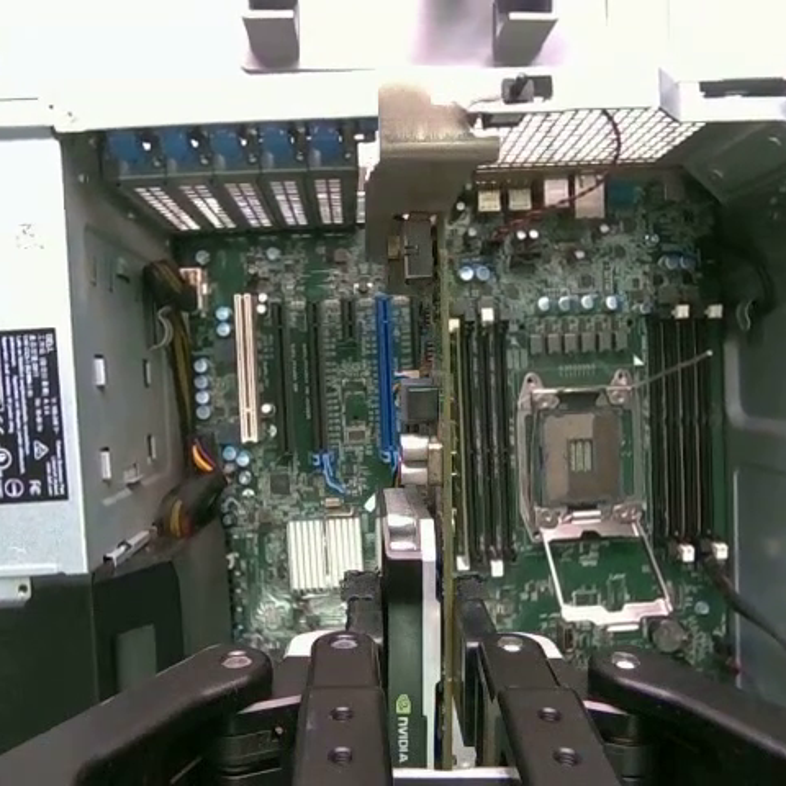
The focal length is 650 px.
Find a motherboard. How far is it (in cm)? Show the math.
Location: (572, 372)
Edges: (208, 439), (719, 421)
Size in pixels = √((719 − 208)² + (439 − 421)²) = 511 px
Physical size ≈ 30.9 cm
Depth = focal length × physical size ÷ size in pixels = 650 × 30.9 ÷ 511 = 39.3 cm
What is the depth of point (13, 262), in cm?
23.7
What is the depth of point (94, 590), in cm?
24.1
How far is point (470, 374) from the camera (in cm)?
38.4
